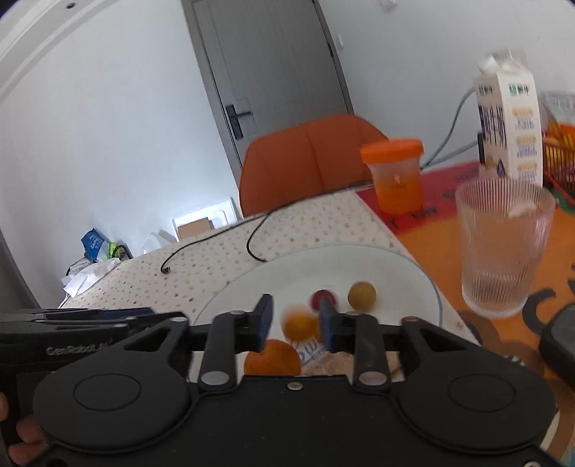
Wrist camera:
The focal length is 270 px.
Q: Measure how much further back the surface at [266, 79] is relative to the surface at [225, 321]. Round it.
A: 55 in
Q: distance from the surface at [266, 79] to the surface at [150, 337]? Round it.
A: 69 in
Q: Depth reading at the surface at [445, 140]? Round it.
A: 32 in
